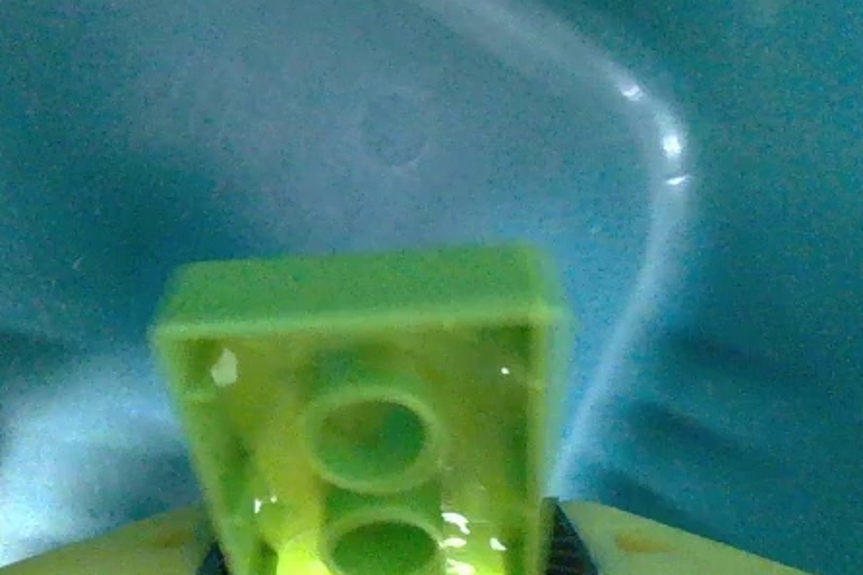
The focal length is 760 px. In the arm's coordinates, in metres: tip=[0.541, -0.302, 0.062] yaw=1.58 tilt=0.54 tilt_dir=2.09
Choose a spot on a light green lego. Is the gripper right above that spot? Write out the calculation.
Light green lego: pixel (370, 438)
Spot straight below the gripper: (399, 539)
Error right in the image ≈ -0.010 m
Error up in the image ≈ 0.022 m
Image right, in the arm's axes = (cos(yaw), sin(yaw)) = (cos(1.58), sin(1.58)) = (-0.009, 1.000)
Image up, in the arm's axes = (-sin(yaw), cos(yaw)) = (-1.000, -0.009)
Move = error right * image right + error up * image up = -0.010 * (-0.009, 1.000) + 0.022 * (-1.000, -0.009) = (-0.022, -0.010) m
New position = tip + move = (0.541, -0.302) + (-0.022, -0.010) = (0.519, -0.312) m
Distance to move = sqrt((-0.022)^2 + (-0.010)^2) = 0.024 m
Lined up (within 0.02 m)? 0.024 >= 0.02, so no
